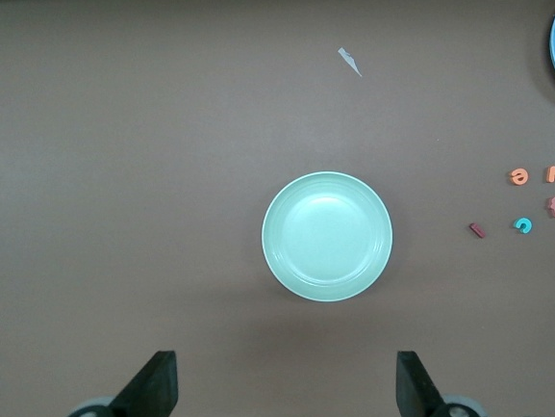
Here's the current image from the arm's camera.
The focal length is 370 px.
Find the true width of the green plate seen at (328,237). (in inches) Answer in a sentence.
To fit around the green plate seen at (328,237), the fingers should spread 7.8 inches.
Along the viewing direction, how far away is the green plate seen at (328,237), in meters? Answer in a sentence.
The camera is separated from the green plate seen at (328,237) by 0.585 meters.
